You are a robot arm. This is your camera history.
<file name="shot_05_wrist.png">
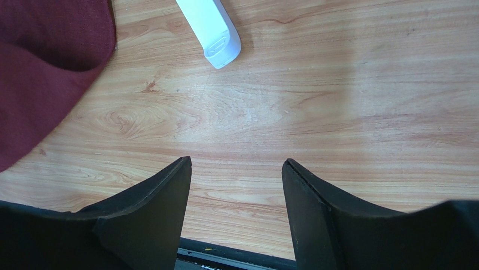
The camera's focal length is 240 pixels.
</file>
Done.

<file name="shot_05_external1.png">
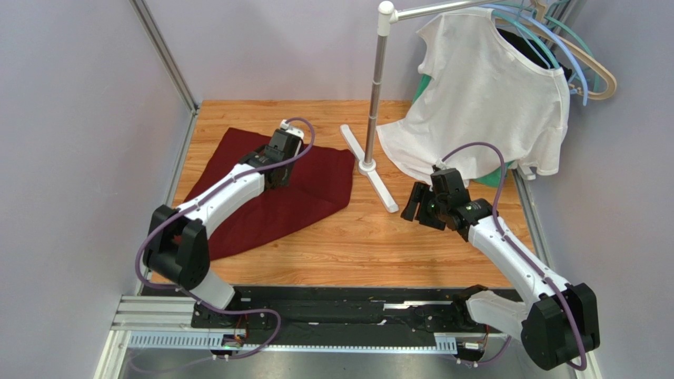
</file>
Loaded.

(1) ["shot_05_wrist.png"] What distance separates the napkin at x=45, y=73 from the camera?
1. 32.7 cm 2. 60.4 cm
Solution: 1
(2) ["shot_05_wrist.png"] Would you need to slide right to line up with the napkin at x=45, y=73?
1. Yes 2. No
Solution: 2
